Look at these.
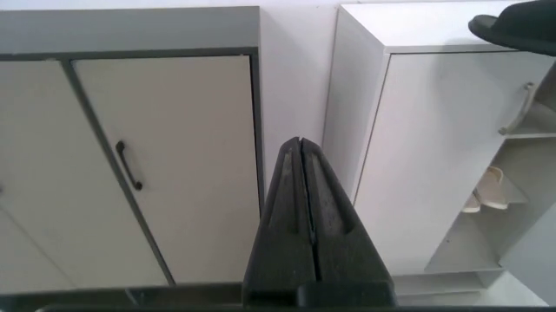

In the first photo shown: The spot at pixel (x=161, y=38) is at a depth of 15.0 in.
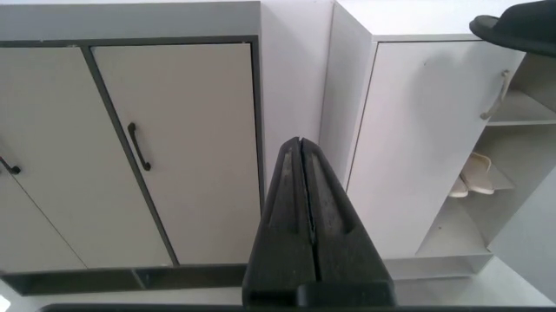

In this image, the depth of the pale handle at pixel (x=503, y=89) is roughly 17.5 in.
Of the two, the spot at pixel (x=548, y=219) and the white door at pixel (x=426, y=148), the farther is the spot at pixel (x=548, y=219).
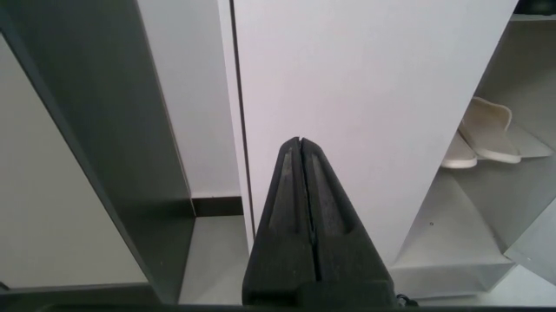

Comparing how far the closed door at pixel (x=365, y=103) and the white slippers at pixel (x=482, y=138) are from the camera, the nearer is the closed door.
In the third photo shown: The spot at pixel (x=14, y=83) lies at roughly 9.6 in from the camera.
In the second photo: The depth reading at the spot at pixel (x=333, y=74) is 24.4 in.
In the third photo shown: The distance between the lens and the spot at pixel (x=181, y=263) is 24.1 in.
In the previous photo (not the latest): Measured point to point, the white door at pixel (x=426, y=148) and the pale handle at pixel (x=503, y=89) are 5.7 in apart.
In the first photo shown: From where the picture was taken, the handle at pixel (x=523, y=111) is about 16.4 in away.
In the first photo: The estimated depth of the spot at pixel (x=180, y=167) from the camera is 18.2 in.
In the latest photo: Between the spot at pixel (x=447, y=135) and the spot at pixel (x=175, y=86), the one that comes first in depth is the spot at pixel (x=447, y=135).
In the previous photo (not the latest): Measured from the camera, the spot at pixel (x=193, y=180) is 21.7 in away.
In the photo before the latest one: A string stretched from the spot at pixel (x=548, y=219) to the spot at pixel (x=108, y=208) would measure 38.1 in.
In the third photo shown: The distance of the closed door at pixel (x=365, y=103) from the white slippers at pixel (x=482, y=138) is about 10.5 in.
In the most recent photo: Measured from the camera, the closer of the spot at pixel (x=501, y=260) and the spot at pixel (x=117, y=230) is the spot at pixel (x=117, y=230).
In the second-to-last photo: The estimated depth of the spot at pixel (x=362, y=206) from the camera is 24.6 in.
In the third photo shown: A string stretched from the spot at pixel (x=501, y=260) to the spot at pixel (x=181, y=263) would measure 24.2 in.
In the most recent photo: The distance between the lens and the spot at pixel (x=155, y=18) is 17.9 in.
